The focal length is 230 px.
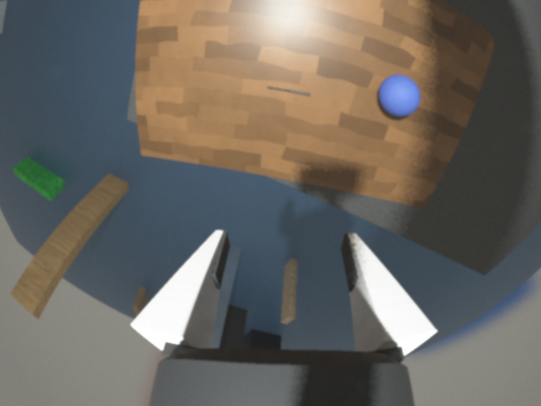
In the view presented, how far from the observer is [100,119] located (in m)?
1.16

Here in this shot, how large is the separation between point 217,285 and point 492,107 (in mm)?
493

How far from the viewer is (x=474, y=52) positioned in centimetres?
20.3

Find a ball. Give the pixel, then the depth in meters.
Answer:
[399, 95], 0.235 meters

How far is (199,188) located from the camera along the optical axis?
1410mm

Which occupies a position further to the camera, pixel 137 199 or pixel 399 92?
pixel 137 199

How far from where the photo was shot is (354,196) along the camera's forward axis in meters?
0.40

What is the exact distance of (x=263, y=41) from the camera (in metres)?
0.26

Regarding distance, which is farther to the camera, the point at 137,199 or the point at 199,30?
the point at 137,199

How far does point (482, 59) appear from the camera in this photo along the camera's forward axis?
0.20 m

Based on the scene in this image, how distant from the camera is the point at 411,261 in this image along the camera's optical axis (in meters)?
1.64

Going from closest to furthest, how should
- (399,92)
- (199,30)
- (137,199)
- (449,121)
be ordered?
1. (399,92)
2. (199,30)
3. (449,121)
4. (137,199)

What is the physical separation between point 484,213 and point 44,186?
2.75 metres

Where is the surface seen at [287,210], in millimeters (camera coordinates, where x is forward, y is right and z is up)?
(1441, 108, -48)

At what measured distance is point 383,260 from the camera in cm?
165.1

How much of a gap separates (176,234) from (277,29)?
5.631 ft

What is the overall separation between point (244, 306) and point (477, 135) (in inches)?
96.87

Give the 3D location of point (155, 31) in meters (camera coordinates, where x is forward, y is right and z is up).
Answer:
(0.257, -0.184, 0.263)
